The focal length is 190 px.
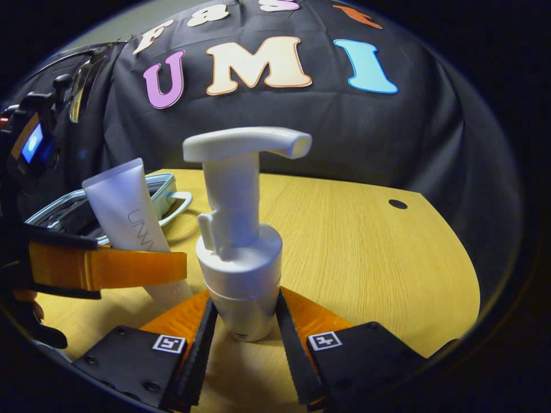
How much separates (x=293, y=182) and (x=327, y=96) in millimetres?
349

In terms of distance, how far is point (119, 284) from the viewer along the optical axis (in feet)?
0.254

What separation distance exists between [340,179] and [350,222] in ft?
1.001

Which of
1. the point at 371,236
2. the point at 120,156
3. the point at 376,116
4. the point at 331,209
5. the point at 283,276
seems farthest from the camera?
the point at 120,156

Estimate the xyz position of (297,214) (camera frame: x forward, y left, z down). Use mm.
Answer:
(376, -46, 19)

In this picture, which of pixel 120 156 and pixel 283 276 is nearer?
pixel 283 276

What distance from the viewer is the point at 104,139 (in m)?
0.720

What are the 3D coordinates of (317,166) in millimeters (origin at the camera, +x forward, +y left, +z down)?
(609, -145, -153)

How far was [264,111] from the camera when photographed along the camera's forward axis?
0.546 meters

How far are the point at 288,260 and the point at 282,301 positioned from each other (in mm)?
135

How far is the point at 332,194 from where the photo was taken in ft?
1.574

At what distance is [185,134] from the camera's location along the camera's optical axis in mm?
649

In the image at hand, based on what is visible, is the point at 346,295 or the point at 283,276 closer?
the point at 346,295

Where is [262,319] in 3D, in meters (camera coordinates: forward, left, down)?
(0.106, 0.006, 0.089)

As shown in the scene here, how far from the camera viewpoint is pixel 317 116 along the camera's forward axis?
1.701 feet

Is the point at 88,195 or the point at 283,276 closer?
the point at 88,195

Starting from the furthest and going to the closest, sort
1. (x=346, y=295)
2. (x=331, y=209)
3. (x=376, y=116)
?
(x=376, y=116)
(x=331, y=209)
(x=346, y=295)

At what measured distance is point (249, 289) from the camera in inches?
3.28

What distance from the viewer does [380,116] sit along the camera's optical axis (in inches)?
18.10

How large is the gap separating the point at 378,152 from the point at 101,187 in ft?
2.195

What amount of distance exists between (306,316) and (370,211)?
0.359 metres

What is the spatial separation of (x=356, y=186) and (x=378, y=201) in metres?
0.120

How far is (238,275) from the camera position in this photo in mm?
77
